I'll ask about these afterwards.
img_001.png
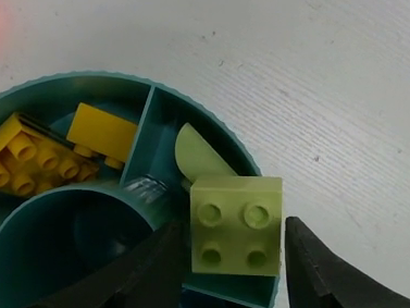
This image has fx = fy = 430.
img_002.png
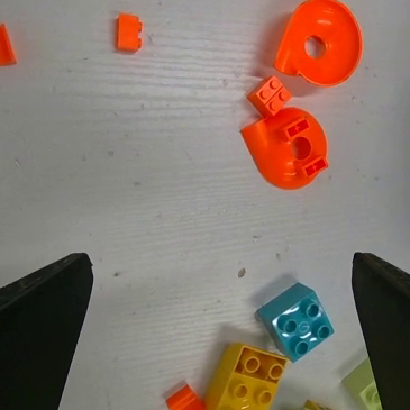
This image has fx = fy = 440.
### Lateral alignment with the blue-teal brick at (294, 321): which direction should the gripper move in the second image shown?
Right.

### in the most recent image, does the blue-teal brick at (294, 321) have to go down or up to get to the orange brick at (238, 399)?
Down.

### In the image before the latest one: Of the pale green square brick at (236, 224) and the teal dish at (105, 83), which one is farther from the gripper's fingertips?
The teal dish.

